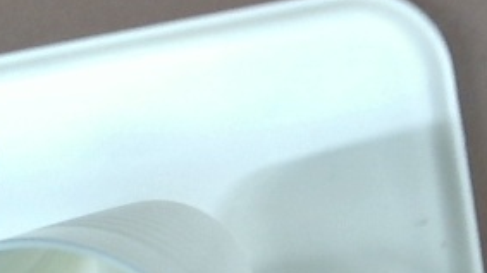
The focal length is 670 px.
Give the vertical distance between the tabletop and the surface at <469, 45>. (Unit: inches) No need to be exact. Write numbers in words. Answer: zero inches
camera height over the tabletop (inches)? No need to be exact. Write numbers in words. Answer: ten inches
